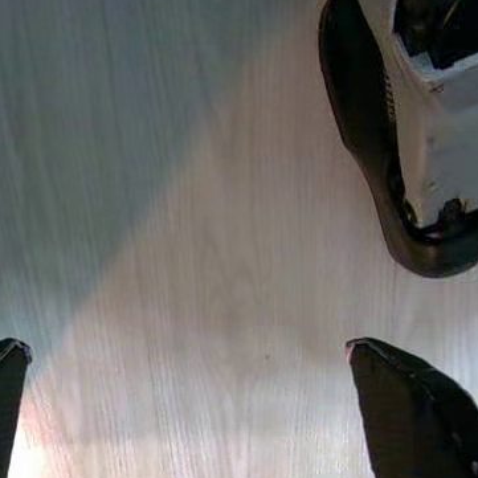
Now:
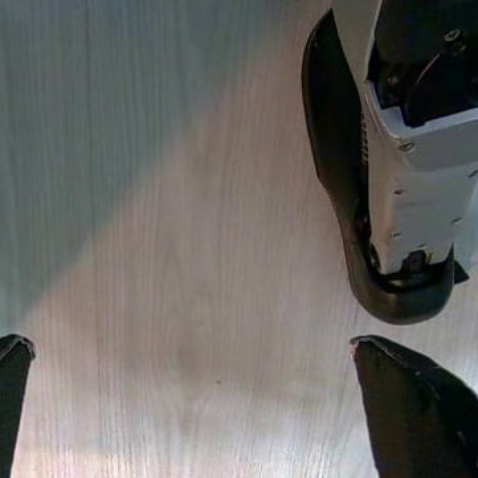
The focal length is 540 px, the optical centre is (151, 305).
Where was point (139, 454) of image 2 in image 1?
[197, 437]
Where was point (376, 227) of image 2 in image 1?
[410, 181]
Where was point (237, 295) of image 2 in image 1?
[276, 271]
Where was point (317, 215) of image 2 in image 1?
[345, 183]
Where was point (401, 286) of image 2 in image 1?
[440, 238]
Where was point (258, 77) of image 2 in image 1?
[274, 58]
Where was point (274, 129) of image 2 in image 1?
[295, 105]
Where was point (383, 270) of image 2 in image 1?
[420, 224]
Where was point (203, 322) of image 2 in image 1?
[245, 301]
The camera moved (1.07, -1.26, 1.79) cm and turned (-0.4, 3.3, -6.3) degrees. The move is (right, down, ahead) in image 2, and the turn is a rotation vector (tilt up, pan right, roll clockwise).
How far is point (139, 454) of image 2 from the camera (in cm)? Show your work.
Same point in image 1: (197, 437)
Lens distortion: small
Corrected for the turn = (197, 437) rotated by (0.4, -3.3, 6.3) degrees = (151, 435)
Shift in y = 435 − 454 = -19 px
Pixels from centre = 435 − 305 = 130 px
Depth = (focal length × move down − pixels from centre × move ahead) ÷ shift = (540 × (-1.26) − 130 × 1.79) ÷ (-19) = (-680.4 − 232.7) ÷ (-19) = -913.1 ÷ (-19) = 48.1 cm
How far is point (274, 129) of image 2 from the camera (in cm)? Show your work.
Same point in image 1: (295, 105)
Lens distortion: small
Corrected for the turn = (295, 105) rotated by (0.4, -3.3, 6.3) degrees = (283, 119)
Shift in y = 119 − 129 = -10 px
Pixels from centre = 119 − 305 = -186 px
Depth = (focal length × move down − pixels from centre × move ahead) ÷ shift = (540 × (-1.26) − (-186) × 1.79) ÷ (-10) = (-680.4 − (-332.94)) ÷ (-10) = -347.46 ÷ (-10) = 34.7 cm
